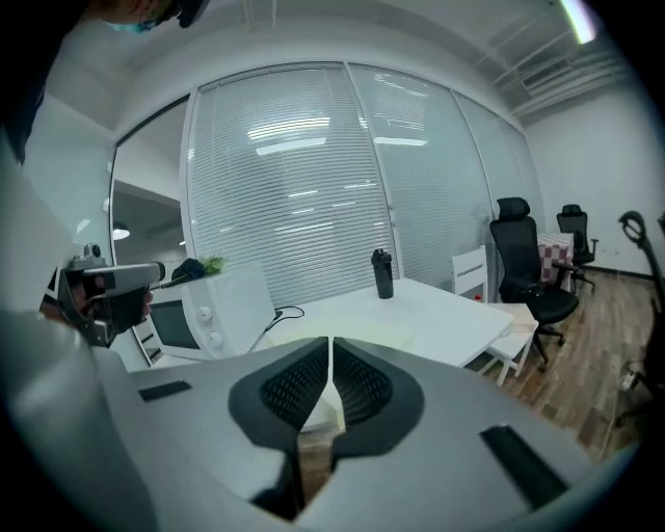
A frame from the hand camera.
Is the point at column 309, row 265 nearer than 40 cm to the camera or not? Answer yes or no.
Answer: no
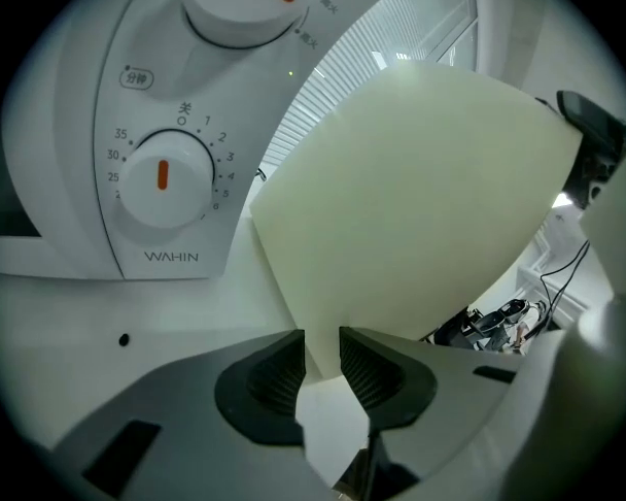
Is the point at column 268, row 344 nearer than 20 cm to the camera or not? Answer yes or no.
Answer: yes
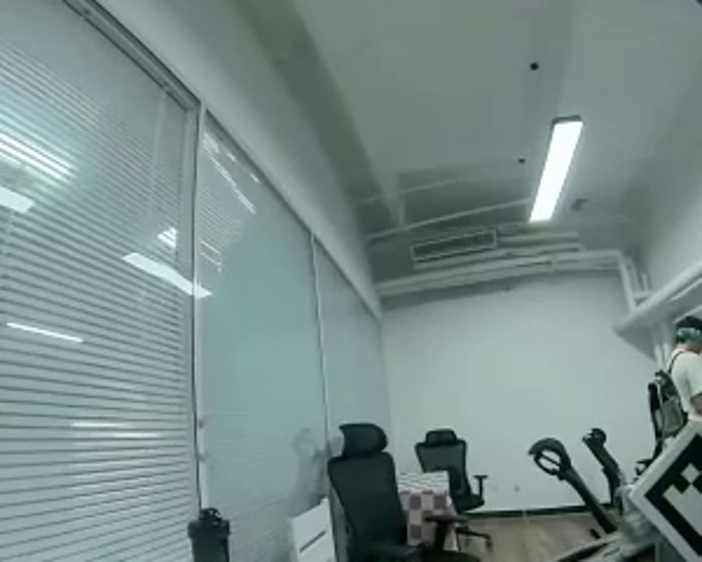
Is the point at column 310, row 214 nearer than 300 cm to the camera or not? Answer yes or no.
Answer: yes
